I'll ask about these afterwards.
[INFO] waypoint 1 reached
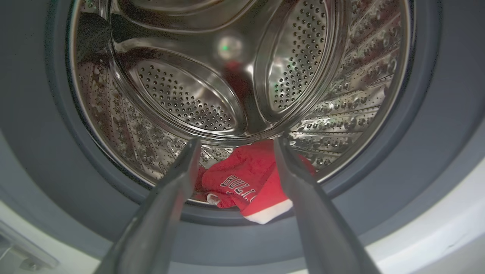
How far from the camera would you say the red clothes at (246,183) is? 10.3 in
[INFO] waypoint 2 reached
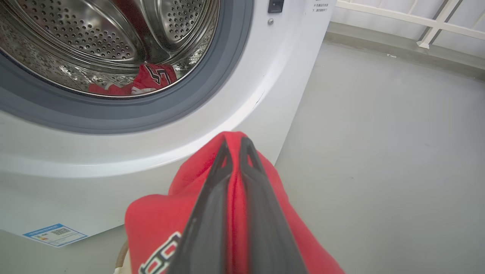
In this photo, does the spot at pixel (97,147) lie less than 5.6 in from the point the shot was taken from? No
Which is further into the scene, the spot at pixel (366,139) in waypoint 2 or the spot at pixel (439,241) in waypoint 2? The spot at pixel (366,139) in waypoint 2
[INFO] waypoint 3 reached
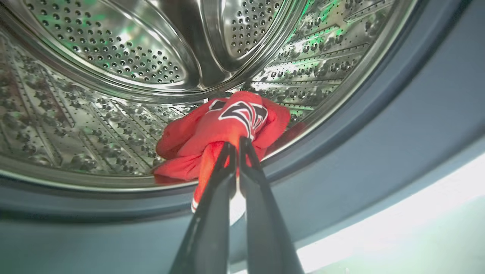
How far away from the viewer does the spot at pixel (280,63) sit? 16.0 in
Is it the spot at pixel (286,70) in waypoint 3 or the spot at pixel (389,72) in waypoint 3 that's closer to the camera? The spot at pixel (389,72) in waypoint 3
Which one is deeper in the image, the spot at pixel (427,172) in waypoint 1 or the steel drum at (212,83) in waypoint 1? The steel drum at (212,83) in waypoint 1
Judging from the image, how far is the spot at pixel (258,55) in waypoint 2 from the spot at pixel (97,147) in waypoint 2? 11.9 in
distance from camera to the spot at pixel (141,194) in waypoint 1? 8.5 in
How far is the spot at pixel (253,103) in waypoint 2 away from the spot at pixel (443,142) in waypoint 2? 37.5 in
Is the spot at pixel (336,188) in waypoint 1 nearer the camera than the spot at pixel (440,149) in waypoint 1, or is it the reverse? The spot at pixel (440,149) in waypoint 1
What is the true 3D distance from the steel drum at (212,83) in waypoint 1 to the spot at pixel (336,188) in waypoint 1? 14.5 in
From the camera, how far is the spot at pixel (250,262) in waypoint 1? 7.9 in
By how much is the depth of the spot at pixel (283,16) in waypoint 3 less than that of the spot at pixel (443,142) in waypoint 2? 14.6 in
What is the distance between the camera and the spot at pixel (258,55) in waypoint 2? 11.9 in
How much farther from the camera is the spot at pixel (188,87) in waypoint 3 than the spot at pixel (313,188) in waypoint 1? 15.5 in
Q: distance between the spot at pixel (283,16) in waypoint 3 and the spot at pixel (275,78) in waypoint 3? 5.4 in
